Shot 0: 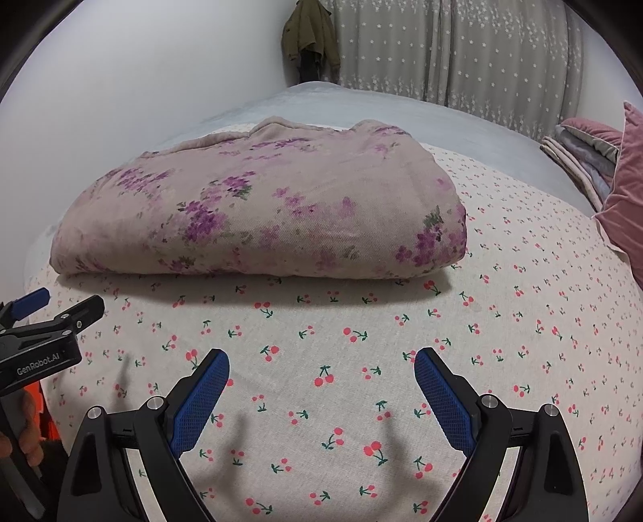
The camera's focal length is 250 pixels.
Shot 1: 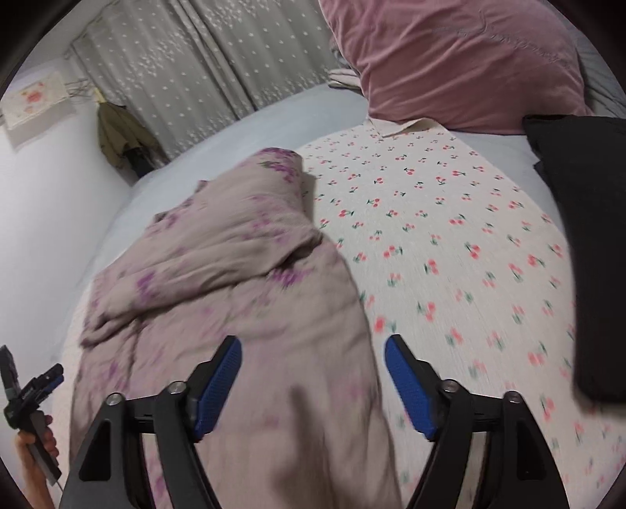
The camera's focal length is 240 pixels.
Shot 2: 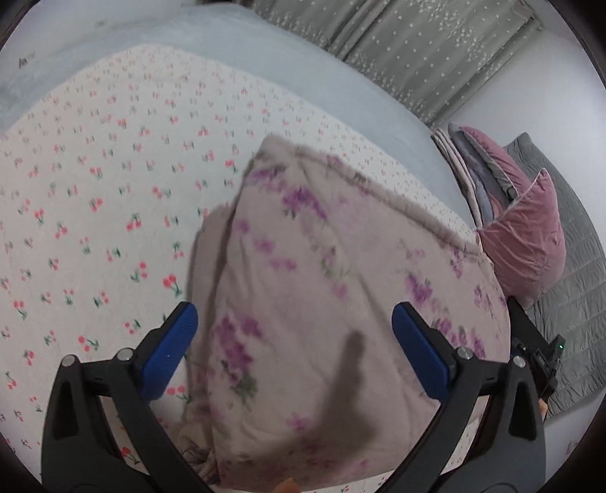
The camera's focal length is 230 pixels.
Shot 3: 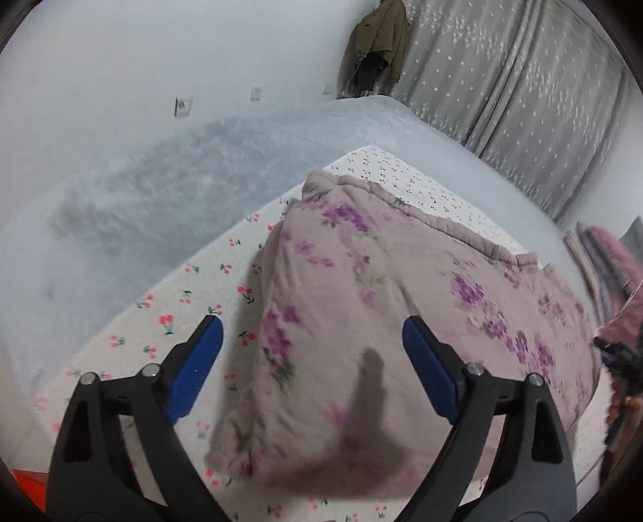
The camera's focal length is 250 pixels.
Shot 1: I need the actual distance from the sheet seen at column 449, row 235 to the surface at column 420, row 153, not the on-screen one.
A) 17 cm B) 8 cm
A) 17 cm
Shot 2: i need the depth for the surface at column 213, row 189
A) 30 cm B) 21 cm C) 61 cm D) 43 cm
B) 21 cm
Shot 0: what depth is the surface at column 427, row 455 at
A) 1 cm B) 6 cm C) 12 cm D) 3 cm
C) 12 cm
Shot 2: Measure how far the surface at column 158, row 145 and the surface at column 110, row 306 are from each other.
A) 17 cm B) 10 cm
A) 17 cm
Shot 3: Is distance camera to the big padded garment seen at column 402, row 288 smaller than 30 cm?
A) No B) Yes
B) Yes
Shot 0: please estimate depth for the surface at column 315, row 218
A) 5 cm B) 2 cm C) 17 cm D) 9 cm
C) 17 cm
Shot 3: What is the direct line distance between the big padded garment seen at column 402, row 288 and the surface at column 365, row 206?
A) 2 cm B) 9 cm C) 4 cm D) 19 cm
B) 9 cm
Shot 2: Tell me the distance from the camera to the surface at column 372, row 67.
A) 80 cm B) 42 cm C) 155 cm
C) 155 cm
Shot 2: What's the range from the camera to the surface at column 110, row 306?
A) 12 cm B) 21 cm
A) 12 cm
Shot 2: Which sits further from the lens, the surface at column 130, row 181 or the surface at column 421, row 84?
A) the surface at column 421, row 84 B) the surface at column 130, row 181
A) the surface at column 421, row 84
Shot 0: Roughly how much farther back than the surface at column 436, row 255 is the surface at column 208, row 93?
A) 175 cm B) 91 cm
B) 91 cm
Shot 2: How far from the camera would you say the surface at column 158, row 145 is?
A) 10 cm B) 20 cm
B) 20 cm
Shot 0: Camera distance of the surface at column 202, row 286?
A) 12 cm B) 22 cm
B) 22 cm
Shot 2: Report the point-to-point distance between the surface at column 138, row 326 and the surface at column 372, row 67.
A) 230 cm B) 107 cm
A) 230 cm
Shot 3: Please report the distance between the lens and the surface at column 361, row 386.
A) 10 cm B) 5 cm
A) 10 cm
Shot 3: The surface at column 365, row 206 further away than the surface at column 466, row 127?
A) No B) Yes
A) No
